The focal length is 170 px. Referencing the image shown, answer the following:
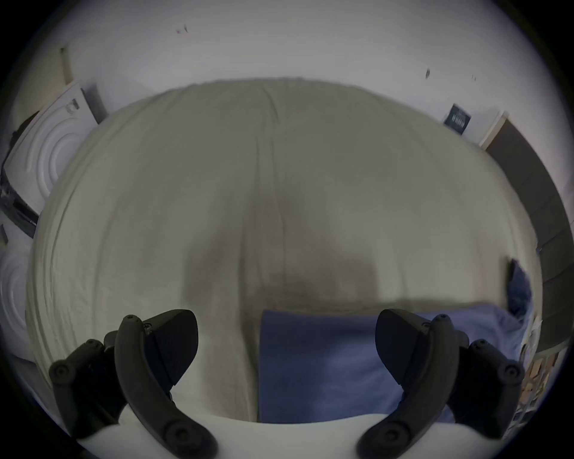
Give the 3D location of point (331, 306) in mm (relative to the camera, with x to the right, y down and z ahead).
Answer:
(36, 63, 127)

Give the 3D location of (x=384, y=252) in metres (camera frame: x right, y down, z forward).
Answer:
(0.097, 0.022, 0.152)

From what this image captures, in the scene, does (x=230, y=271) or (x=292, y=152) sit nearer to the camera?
(x=230, y=271)

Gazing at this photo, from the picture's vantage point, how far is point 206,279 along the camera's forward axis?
13.2 cm

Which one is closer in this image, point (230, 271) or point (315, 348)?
point (315, 348)

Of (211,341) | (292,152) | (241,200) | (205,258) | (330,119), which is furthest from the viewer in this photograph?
(330,119)

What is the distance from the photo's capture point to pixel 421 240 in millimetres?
161

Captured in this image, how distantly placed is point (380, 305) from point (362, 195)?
120mm

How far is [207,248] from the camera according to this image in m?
0.145

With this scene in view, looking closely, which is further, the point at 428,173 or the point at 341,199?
the point at 428,173

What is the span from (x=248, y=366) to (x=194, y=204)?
164 millimetres

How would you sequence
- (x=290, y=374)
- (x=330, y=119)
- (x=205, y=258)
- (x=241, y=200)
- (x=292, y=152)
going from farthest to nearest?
(x=330, y=119)
(x=292, y=152)
(x=241, y=200)
(x=205, y=258)
(x=290, y=374)

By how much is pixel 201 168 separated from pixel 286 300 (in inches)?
7.20

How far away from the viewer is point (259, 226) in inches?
6.19

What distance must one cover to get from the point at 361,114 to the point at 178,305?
45.0 centimetres

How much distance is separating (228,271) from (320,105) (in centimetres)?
36.6

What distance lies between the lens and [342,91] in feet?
1.232

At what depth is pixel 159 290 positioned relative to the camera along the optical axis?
12.3 centimetres

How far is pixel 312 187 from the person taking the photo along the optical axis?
18.2cm

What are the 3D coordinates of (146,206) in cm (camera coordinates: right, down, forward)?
(-17.4, -2.9, 16.2)

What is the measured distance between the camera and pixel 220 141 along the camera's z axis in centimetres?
21.7

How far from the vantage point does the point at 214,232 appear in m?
0.152

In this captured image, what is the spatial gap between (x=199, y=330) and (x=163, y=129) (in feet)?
1.202
